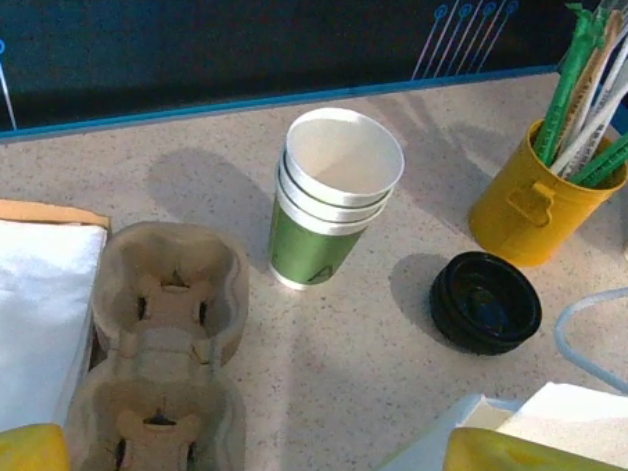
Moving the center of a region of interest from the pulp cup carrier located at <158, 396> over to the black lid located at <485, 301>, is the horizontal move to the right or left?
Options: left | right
right
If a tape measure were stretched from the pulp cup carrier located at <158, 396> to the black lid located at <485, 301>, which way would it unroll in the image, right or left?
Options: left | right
right
